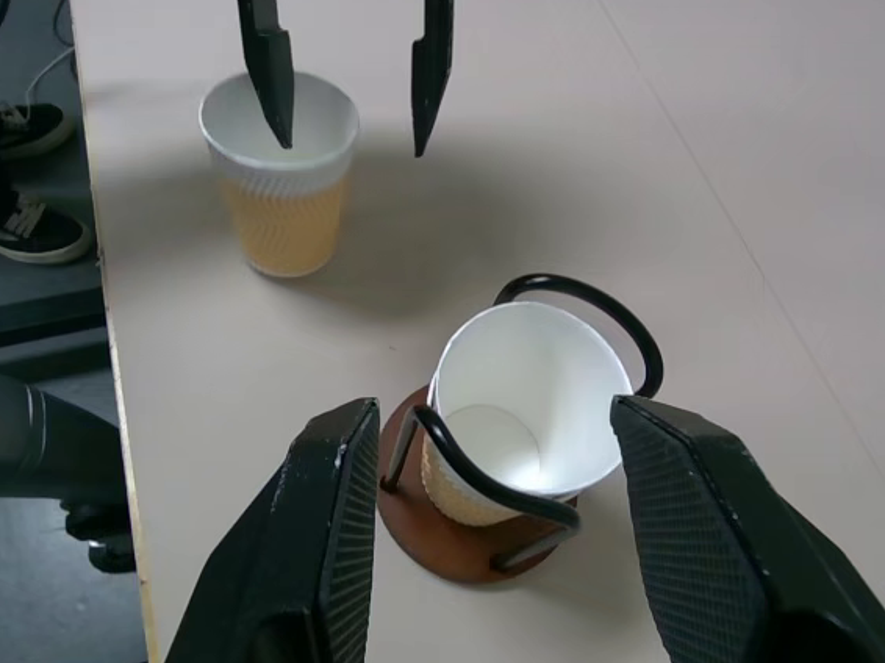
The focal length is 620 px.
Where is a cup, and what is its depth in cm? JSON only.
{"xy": [285, 196], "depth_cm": 28.6}
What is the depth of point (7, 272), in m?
1.099
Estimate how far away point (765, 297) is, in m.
0.399
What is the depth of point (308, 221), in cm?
30.8
